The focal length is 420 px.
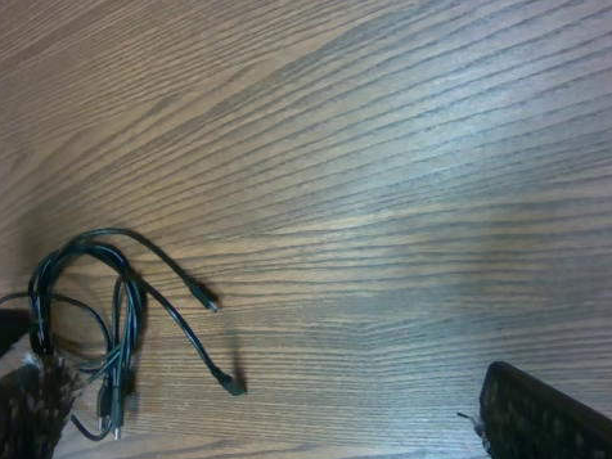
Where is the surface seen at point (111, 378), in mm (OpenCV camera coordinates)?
(-181, 139, 377)

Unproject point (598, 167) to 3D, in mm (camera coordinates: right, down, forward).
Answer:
(155, -33, 229)

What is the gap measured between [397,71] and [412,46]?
1.6 centimetres

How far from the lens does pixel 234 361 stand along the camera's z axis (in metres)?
0.329

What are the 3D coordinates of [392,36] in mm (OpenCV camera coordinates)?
(53, -118, 258)

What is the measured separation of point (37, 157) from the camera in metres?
0.383

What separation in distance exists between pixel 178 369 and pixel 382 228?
0.214 metres

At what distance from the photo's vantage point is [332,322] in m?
0.295

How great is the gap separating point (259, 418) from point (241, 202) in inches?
6.72

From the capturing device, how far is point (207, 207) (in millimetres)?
321

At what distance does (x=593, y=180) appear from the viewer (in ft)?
0.757

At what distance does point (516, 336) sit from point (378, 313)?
8.2cm

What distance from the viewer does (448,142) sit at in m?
0.254

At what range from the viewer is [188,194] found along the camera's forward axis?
32.6 cm

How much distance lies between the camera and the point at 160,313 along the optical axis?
351 millimetres

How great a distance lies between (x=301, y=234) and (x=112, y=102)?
201 mm

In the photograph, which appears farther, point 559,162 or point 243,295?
point 243,295

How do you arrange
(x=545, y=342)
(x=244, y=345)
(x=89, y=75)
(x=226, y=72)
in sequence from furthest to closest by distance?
(x=89, y=75), (x=244, y=345), (x=226, y=72), (x=545, y=342)

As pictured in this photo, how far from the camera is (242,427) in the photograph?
33.5 centimetres

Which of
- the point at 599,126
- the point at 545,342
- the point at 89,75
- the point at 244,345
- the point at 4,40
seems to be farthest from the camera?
the point at 4,40

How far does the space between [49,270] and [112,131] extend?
15.5 centimetres

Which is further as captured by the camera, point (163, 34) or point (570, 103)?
point (163, 34)

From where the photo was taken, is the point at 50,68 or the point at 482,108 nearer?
the point at 482,108
